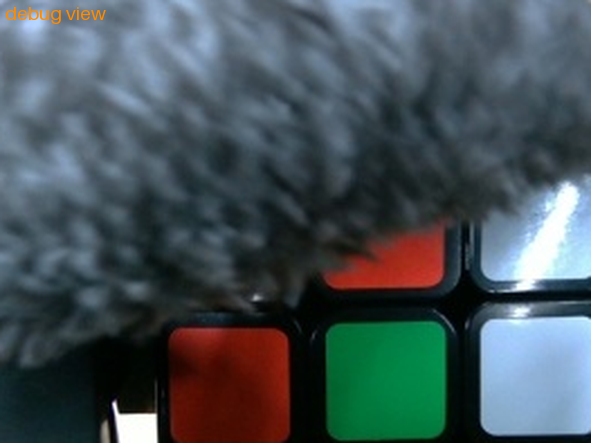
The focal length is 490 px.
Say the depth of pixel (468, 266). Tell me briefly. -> 6.6 cm.
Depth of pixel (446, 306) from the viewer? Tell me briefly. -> Depth: 6.6 cm.
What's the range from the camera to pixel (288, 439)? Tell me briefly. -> Maybe 7.2 cm.
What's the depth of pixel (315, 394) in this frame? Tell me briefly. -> About 7.1 cm from the camera.
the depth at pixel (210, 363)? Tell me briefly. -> About 7.2 cm from the camera.
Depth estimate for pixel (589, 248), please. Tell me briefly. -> Close to 6.5 cm.
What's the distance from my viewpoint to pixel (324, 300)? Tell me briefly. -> About 6.8 cm from the camera.
